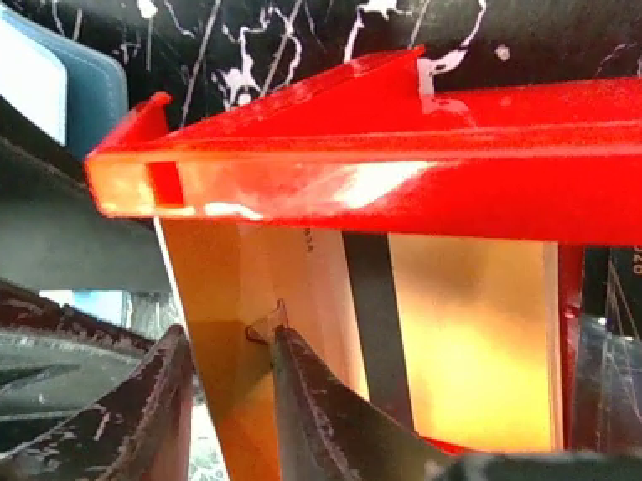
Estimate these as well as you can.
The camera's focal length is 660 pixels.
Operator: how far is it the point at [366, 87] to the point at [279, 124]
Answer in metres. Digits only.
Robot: 0.030
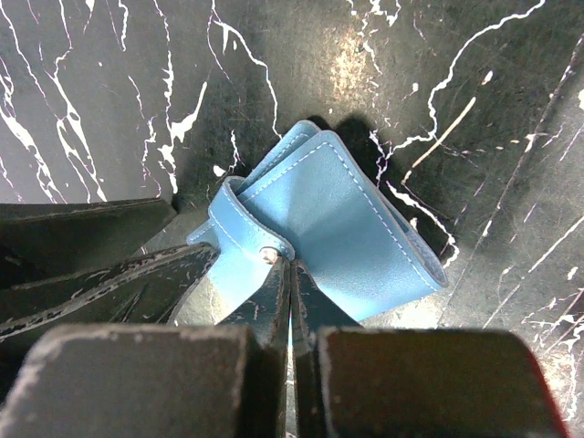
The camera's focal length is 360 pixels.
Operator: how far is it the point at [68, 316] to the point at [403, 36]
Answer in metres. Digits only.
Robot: 0.139
